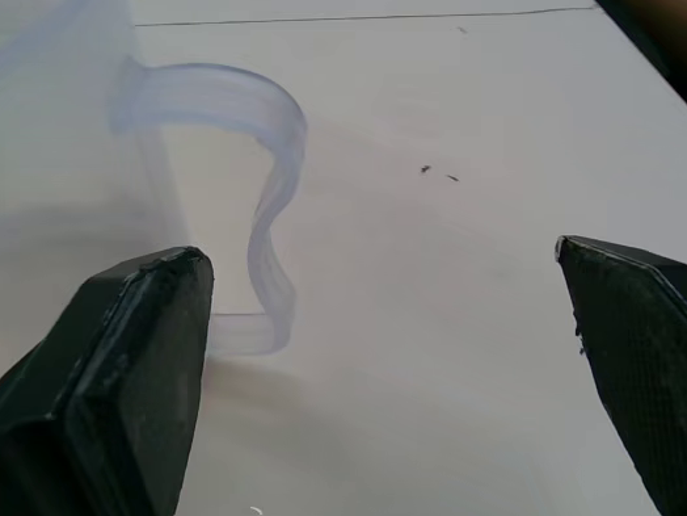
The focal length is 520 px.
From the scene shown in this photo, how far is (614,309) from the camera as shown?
0.079 m

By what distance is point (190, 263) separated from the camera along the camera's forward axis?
0.089 m

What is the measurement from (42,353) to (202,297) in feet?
0.115

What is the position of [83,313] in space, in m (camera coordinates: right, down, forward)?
(-0.033, 0.007, 0.065)

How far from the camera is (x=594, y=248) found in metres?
0.086

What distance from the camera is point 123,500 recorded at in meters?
0.064

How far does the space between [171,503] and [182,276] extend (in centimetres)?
3.3

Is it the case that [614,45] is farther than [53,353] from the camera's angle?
Yes

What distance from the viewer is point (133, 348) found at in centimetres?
6.3

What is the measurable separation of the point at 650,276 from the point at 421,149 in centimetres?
15.3

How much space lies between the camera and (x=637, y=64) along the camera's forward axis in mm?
283

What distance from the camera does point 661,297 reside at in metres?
0.068

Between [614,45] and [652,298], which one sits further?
[614,45]

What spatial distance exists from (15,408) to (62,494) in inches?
0.45

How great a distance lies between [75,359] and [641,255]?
8.0 cm

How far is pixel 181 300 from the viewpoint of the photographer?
0.262 feet

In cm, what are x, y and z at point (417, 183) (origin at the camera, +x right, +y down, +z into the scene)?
(2.9, -2.9, 20.1)

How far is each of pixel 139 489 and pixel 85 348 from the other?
1.9 cm

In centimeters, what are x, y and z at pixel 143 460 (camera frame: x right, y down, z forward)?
(-2.5, 2.5, 6.4)

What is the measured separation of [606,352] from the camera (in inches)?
3.24
